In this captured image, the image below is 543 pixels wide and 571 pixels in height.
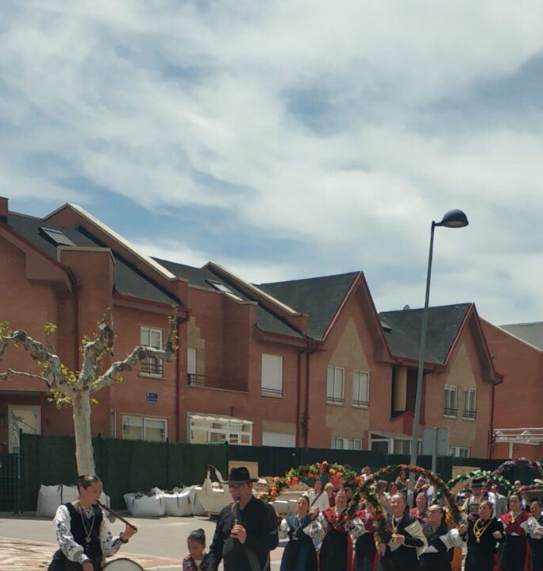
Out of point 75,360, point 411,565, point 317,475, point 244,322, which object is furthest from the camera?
point 244,322

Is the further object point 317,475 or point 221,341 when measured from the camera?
point 221,341

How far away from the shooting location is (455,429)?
159 ft

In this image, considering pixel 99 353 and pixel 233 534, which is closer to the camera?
pixel 233 534

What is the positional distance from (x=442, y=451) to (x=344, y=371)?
19.3 meters

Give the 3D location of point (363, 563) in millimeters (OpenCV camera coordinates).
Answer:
(1326, 4026, 14675)

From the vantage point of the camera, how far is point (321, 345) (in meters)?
41.4

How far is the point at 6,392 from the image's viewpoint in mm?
31662

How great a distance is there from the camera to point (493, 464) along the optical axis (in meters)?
43.8

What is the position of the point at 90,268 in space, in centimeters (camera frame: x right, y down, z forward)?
(-575, -52, 3271)

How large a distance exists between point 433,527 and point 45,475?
16768 millimetres

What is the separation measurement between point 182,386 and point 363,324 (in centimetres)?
1146

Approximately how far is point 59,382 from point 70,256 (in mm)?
16436

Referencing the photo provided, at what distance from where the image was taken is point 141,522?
26291 millimetres

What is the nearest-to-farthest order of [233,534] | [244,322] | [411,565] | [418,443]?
[233,534]
[411,565]
[244,322]
[418,443]

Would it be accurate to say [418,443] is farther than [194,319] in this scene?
Yes

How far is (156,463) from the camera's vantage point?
100 feet

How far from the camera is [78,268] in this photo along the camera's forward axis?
32.7m

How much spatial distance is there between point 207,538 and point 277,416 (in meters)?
16.1

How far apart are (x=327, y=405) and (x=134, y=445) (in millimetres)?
13775

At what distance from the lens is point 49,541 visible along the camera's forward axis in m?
20.9

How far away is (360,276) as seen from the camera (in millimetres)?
43926

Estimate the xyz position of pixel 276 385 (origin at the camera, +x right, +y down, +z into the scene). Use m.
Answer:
(0.20, 3.92, 40.01)
